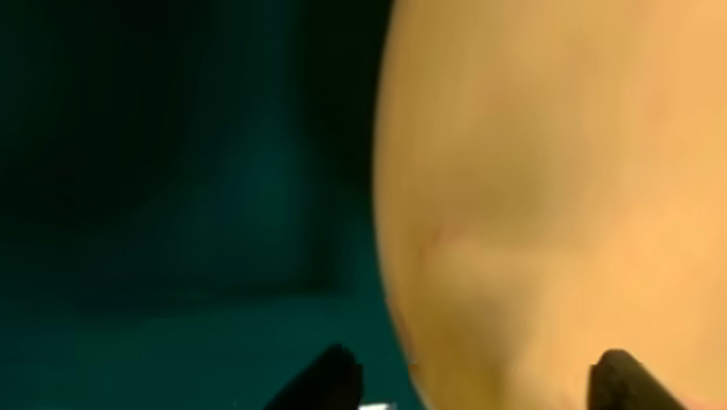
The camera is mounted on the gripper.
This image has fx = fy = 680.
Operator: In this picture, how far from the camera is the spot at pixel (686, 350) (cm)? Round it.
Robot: 12 centimeters
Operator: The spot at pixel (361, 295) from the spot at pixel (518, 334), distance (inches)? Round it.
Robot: 1 inch
